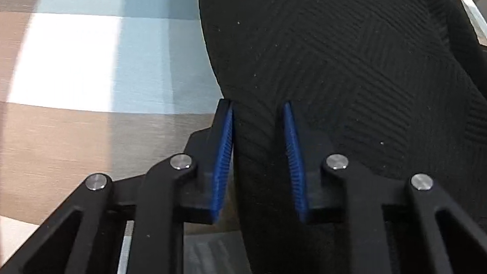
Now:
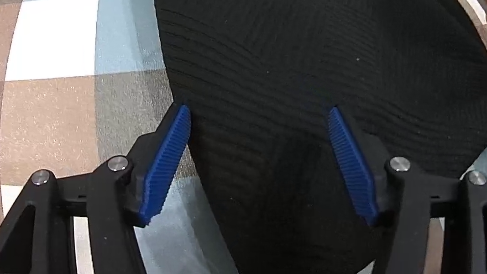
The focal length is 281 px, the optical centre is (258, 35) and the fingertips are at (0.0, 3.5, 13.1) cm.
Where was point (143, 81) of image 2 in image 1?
[164, 126]
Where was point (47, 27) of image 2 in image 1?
[59, 46]
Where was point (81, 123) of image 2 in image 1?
[90, 164]
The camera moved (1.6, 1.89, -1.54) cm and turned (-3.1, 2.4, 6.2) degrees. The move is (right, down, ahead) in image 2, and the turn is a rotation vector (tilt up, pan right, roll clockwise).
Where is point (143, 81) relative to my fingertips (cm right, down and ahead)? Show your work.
In image 1: (164, 126)
Lens distortion: too large to triangulate
Depth ~ 15.1 cm
Right of the camera ~ -6.6 cm
Down from the camera ~ 2.7 cm
Offset = (right, down, depth) - fingertips = (-6.6, 2.7, 15.1) - (0.0, 3.5, 13.1) = (-6.6, -0.8, 2.0) cm
Would the fingertips close on that exact spot? no
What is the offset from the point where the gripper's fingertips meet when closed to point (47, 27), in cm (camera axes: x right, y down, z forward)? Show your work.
In image 1: (59, 46)
Lens distortion: too large to triangulate
Depth ~ 15.0 cm
Right of the camera ~ -14.3 cm
Down from the camera ~ -0.5 cm
Offset = (right, down, depth) - fingertips = (-14.3, -0.5, 15.0) - (0.0, 3.5, 13.1) = (-14.3, -4.0, 1.9) cm
Would the fingertips close on that exact spot? no
